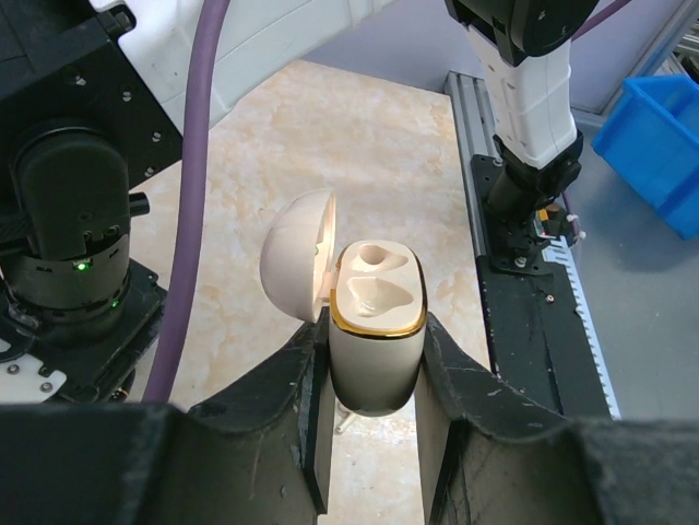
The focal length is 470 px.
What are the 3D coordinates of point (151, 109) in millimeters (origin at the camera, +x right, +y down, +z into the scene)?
(-74, -57, 180)

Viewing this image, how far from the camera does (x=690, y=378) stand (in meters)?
0.498

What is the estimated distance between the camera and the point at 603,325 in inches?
20.39

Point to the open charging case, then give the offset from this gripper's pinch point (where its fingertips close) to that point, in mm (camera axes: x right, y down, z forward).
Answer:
[374, 328], offset (-2, -5, -46)

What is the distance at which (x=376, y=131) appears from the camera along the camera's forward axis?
0.646 metres

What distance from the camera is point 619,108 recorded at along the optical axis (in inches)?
26.47

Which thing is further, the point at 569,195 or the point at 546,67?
the point at 569,195

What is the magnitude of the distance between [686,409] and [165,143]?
549 mm

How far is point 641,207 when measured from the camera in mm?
671

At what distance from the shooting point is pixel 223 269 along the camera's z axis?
18.19 inches

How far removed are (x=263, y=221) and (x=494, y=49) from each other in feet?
0.950

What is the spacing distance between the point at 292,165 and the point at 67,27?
0.404m

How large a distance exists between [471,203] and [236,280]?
0.312 m

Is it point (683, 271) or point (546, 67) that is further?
point (683, 271)

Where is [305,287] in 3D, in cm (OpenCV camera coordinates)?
(-1.0, 0.6, 11.3)

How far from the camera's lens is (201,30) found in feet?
0.544

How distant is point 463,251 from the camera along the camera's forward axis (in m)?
0.546

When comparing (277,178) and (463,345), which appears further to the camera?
(277,178)
